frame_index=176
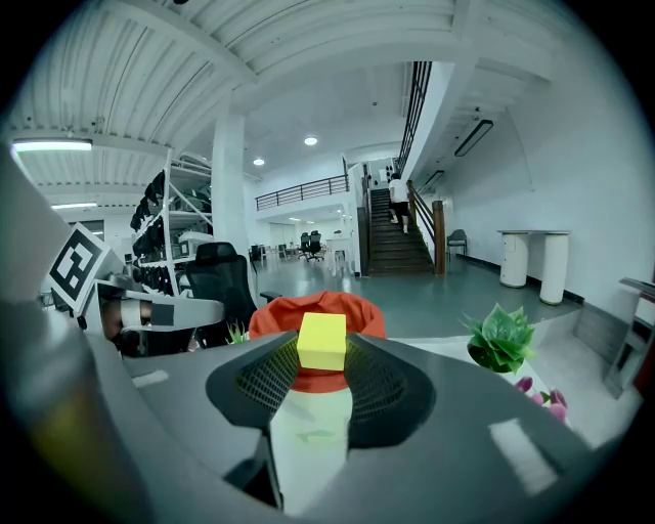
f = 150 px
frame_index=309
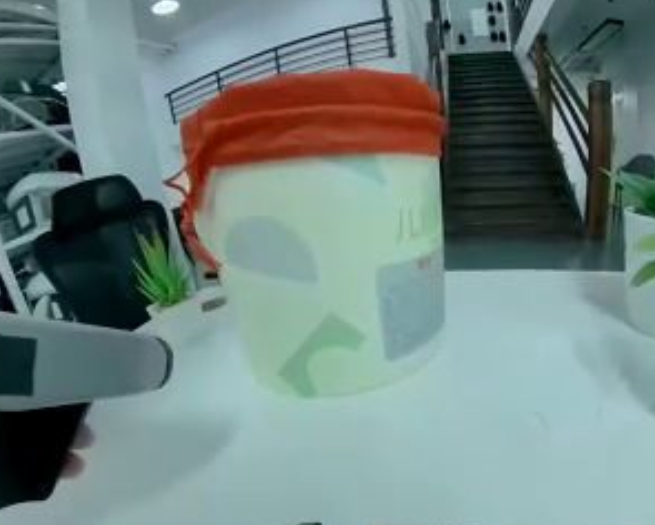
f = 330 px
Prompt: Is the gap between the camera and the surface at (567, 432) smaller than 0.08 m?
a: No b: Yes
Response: a

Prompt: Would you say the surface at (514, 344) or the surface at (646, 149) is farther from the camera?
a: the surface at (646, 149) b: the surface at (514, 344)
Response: a

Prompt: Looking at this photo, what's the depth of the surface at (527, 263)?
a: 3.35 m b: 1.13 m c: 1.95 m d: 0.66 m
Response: c

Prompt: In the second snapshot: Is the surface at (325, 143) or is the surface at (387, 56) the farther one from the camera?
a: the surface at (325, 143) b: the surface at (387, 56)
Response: b

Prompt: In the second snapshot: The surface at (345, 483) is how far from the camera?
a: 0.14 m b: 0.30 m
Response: a

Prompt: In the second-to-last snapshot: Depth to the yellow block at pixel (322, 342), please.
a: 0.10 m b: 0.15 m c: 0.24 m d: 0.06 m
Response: a

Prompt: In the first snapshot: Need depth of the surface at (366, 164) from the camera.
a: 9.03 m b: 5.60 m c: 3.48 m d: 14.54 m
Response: b

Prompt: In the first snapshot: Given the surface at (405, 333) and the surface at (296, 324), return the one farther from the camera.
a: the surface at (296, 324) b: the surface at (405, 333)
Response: b

